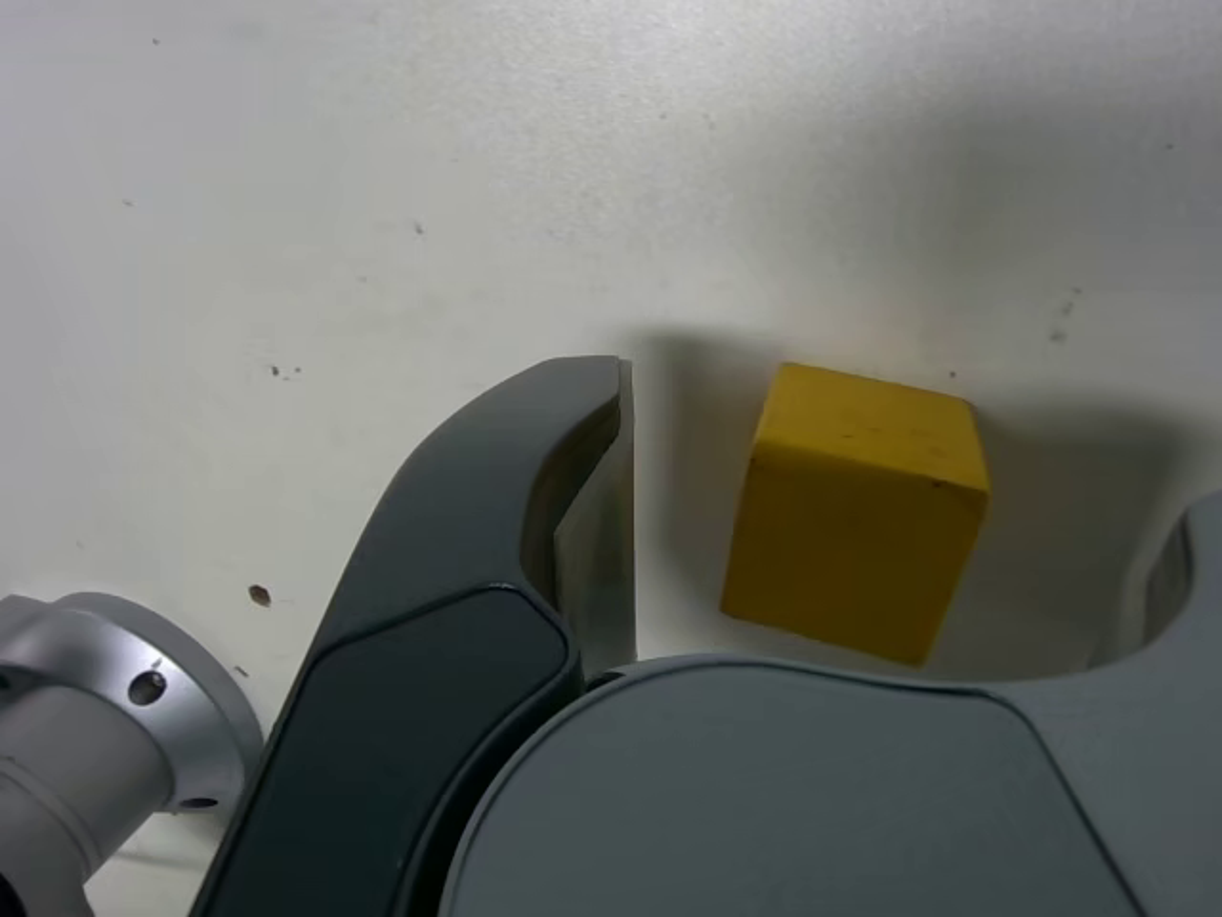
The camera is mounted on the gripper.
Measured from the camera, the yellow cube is 122 millimeters away.
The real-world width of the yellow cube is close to 38 millimeters.
